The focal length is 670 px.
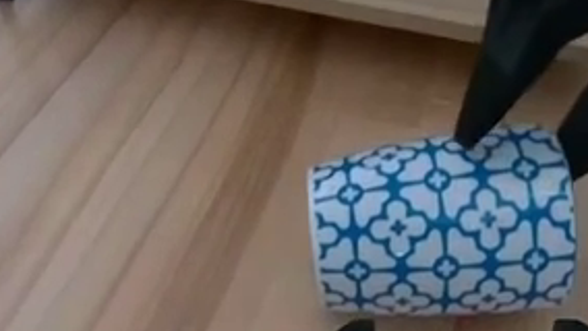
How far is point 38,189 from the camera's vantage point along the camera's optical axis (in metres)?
0.373

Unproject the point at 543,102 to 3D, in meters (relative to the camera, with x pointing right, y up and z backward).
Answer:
(0.156, 0.041, -0.408)

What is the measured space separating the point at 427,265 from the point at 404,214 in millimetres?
23

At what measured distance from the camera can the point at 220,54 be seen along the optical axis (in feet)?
1.458

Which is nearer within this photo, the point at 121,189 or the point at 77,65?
the point at 121,189

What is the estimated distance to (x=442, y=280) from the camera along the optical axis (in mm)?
261

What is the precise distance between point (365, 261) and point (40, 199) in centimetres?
18.8

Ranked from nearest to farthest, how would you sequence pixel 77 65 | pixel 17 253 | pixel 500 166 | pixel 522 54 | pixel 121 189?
1. pixel 522 54
2. pixel 500 166
3. pixel 17 253
4. pixel 121 189
5. pixel 77 65

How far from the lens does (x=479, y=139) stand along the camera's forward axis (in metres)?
0.259

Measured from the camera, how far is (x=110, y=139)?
0.397 m

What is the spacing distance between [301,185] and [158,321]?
104mm

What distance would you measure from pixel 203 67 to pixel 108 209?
119 mm

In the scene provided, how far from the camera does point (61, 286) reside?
1.087 feet

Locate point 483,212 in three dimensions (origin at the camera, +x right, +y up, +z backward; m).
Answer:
(0.074, -0.018, -0.255)

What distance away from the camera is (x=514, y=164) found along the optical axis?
0.260 meters

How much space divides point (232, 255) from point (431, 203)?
0.119 metres

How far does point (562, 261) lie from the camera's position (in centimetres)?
25.2

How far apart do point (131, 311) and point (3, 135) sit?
142 millimetres

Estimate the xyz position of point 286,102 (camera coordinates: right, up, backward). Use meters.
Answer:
(-0.002, 0.037, -0.413)

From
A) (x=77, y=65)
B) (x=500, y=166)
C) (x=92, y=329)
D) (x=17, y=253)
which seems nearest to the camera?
(x=500, y=166)

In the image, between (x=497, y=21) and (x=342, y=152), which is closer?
(x=497, y=21)

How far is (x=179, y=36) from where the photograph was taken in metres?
0.458

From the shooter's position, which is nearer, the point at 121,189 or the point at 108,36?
the point at 121,189
